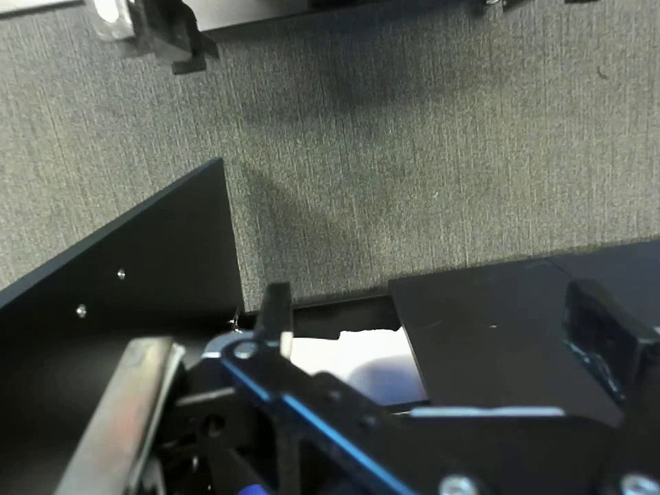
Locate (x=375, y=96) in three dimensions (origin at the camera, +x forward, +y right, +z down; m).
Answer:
(1.000, 0.091, -0.300)

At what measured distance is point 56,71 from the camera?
0.99m

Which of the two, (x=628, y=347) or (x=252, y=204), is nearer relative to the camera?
(x=628, y=347)

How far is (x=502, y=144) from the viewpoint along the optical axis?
1.02 metres

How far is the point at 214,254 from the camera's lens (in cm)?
84.5

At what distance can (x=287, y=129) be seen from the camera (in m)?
1.02

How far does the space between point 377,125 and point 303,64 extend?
0.609 feet

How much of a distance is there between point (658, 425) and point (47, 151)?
116.6cm

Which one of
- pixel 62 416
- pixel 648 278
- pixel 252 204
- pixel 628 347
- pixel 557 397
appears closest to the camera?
pixel 628 347

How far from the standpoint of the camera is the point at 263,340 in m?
0.12

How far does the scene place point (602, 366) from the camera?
0.14 meters

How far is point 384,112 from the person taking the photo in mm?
1009

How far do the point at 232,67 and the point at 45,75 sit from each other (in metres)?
0.37

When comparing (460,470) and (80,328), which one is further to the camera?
(80,328)

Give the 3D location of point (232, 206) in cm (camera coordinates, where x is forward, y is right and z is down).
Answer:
(106.7, -20.6, -8.6)

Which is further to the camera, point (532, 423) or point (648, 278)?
point (648, 278)

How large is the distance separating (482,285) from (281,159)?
47.2 centimetres

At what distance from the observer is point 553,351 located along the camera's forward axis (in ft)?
2.22

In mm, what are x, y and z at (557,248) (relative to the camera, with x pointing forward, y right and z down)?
(1086, 494, 2)

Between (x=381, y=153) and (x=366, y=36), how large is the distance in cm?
22.6

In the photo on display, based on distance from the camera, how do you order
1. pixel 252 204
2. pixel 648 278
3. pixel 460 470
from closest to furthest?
pixel 460 470 < pixel 648 278 < pixel 252 204

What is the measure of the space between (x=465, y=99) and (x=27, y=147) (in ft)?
2.92

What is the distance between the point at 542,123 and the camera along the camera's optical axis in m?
1.01
